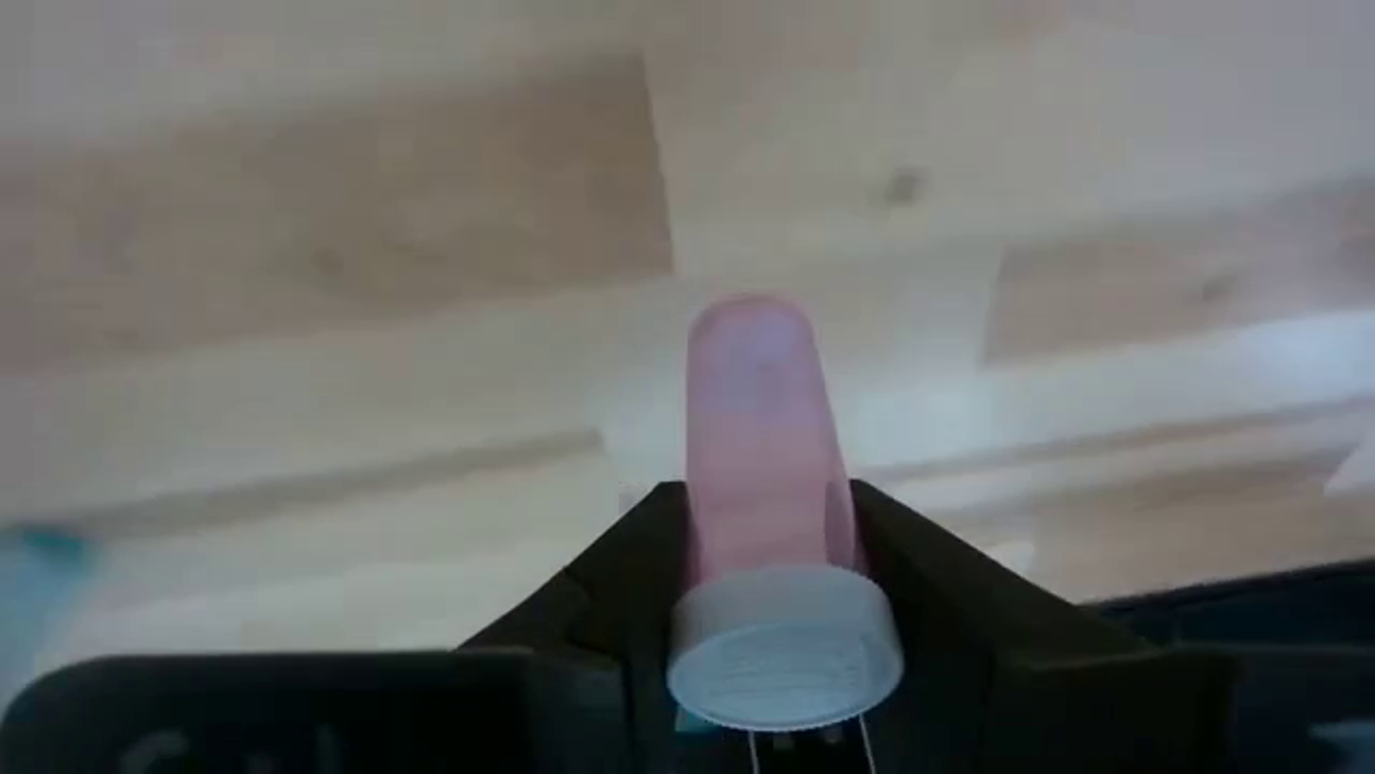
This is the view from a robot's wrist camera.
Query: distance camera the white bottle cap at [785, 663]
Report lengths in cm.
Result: 7.5
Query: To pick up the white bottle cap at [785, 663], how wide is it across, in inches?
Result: 0.9
